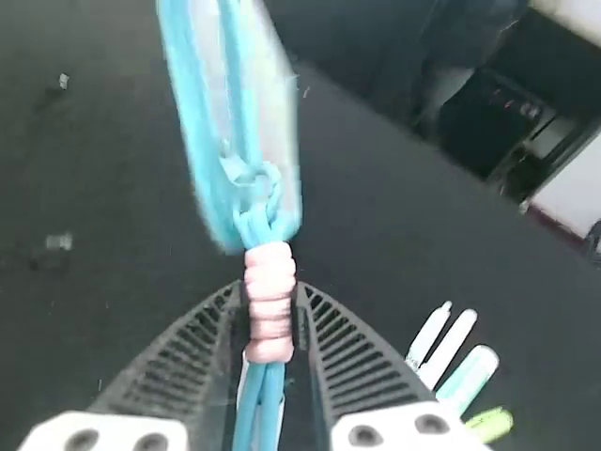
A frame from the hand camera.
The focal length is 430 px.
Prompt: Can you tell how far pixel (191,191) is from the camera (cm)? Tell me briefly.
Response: Around 33.7 centimetres.

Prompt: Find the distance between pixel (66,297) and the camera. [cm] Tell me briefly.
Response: About 26.4 centimetres from the camera.

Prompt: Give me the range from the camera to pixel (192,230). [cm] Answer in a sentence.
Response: Pixel (192,230) sits about 31.6 centimetres away.

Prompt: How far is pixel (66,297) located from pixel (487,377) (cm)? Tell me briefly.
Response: About 28.8 centimetres apart.

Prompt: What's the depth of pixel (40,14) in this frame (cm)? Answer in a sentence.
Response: The camera is 42.7 centimetres from pixel (40,14).

